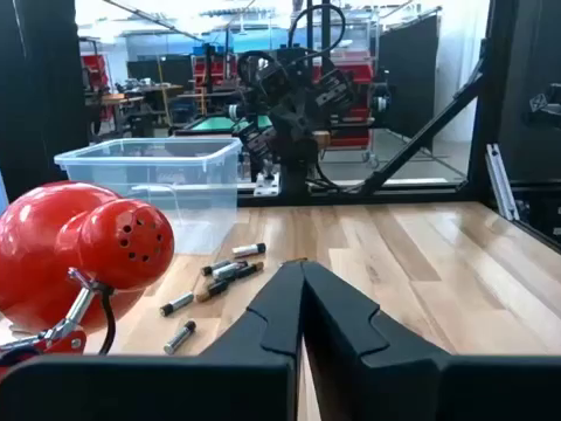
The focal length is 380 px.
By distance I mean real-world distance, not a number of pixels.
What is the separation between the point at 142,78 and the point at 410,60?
366.2cm

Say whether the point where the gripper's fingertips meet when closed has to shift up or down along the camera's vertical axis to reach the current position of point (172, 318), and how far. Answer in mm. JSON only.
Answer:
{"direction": "down", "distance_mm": 100}

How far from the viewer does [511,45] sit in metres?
0.660

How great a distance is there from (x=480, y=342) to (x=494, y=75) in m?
0.520

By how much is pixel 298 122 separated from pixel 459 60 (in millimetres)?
4792

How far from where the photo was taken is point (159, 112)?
17.402 feet

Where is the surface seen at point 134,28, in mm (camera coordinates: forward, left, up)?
(5130, 2004, 2499)

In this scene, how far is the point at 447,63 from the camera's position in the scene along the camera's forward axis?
4747mm

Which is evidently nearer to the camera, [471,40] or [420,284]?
[420,284]

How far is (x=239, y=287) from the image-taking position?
1.571 feet

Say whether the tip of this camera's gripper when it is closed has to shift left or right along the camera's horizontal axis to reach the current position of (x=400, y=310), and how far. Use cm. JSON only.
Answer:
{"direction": "right", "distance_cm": 12.5}

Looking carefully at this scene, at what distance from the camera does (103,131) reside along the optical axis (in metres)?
5.249

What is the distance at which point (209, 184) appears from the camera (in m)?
0.551

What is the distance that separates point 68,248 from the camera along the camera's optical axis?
22.5 cm

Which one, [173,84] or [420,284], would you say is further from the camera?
[173,84]

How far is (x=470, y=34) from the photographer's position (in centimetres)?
438.9

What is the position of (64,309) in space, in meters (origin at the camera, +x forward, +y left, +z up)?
(0.243, 0.142, -0.065)

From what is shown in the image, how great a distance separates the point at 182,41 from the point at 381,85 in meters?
4.324

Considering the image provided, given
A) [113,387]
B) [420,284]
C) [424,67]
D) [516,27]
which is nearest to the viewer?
[113,387]

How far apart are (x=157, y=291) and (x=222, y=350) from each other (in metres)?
0.444

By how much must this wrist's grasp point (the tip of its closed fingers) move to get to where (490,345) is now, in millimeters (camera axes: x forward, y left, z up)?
(252, -193, -109)

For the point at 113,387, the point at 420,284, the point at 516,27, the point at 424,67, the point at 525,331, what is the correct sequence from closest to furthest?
the point at 113,387 < the point at 525,331 < the point at 420,284 < the point at 516,27 < the point at 424,67

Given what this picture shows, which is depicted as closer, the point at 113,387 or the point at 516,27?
the point at 113,387

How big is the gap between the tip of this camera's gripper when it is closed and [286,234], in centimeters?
52.9

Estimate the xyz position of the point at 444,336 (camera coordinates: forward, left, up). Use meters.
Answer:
(0.376, -0.162, -0.124)

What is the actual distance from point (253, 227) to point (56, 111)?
8.709 feet

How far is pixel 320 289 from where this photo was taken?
86 mm
